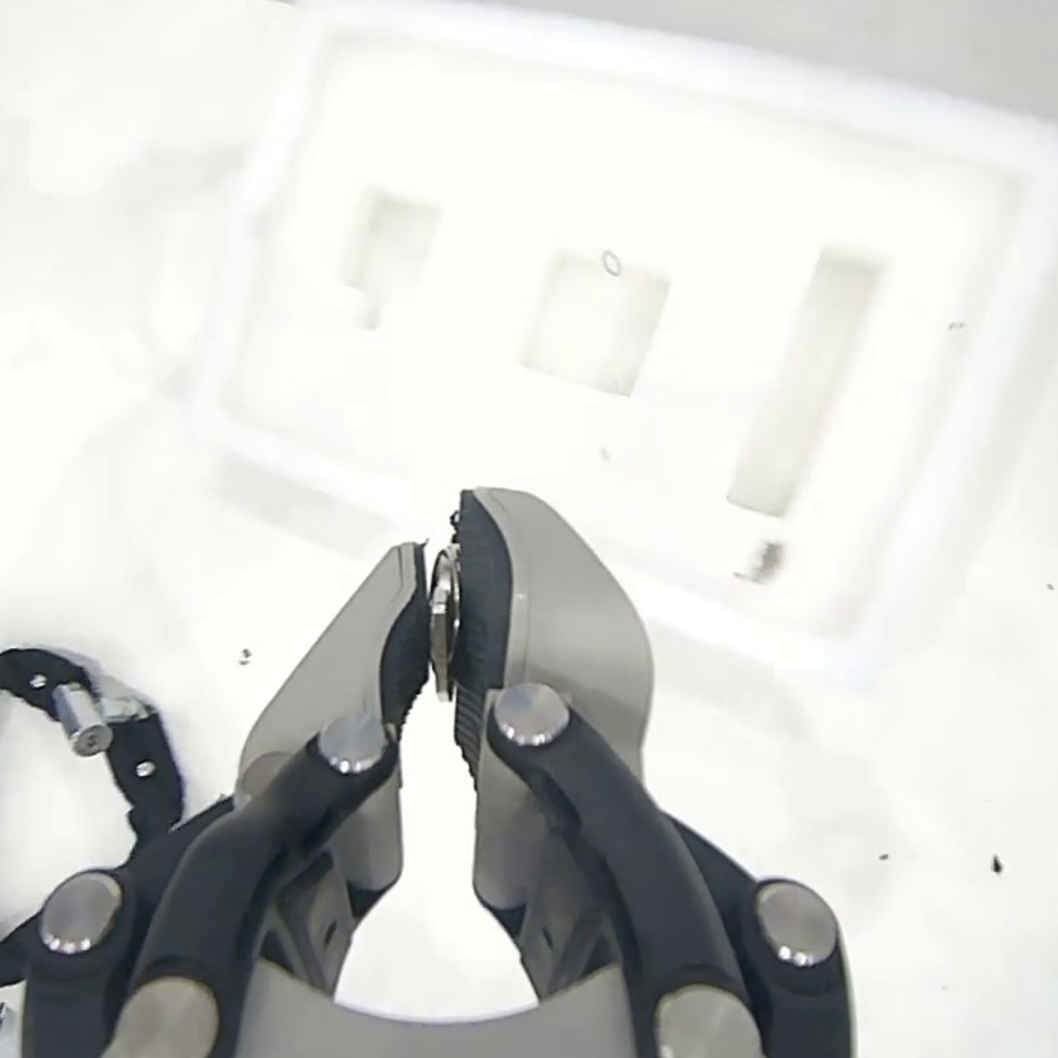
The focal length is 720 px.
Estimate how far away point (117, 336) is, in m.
0.38
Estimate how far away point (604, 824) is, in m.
0.07
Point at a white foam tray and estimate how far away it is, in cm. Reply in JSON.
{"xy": [1027, 276], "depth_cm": 23.7}
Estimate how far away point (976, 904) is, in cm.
28.7
